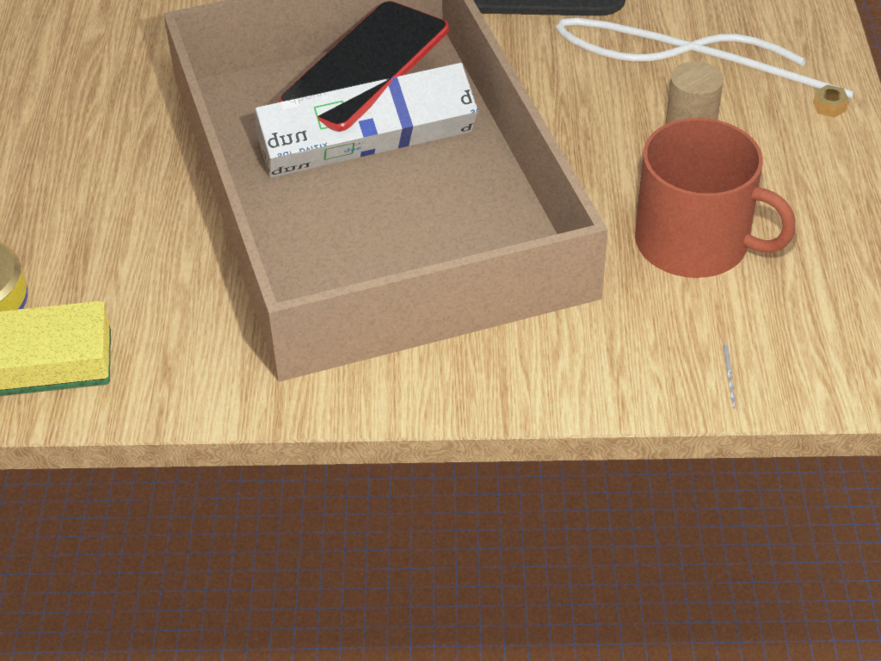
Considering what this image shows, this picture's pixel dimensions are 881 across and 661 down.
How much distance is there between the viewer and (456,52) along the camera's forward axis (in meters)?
1.423

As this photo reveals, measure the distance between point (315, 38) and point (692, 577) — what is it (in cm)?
99.7

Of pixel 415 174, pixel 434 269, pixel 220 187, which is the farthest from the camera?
pixel 415 174

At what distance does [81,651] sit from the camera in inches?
79.28

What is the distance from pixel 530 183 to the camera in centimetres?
129.7

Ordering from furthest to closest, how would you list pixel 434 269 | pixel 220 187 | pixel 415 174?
1. pixel 415 174
2. pixel 220 187
3. pixel 434 269

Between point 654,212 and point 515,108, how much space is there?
0.531 feet

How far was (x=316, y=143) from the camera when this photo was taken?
1.283 metres

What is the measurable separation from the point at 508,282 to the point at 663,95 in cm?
31.5

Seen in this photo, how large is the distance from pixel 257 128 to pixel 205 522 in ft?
3.160

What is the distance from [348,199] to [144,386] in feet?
0.810

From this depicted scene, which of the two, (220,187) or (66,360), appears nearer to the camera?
(66,360)

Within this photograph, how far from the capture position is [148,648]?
201.4 cm

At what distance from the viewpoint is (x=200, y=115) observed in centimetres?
125.5

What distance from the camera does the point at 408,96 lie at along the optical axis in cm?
130.7

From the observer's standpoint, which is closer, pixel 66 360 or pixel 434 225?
pixel 66 360

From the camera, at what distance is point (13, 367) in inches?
44.62

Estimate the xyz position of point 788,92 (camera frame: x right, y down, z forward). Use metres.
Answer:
(0.309, -0.211, 1.380)

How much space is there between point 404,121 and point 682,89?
0.231 metres

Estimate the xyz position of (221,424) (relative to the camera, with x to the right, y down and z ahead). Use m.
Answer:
(-0.160, 0.069, 1.133)

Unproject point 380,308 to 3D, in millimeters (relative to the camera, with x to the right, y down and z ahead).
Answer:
(-44, -16, 1139)

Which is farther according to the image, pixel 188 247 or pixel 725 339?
pixel 188 247

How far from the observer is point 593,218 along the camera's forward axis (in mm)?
1165
